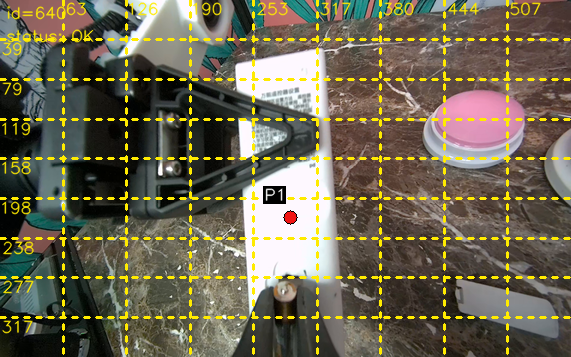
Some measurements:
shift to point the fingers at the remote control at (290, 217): right: 0.5 centimetres, up: 3.0 centimetres
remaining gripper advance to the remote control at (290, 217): 2.0 centimetres
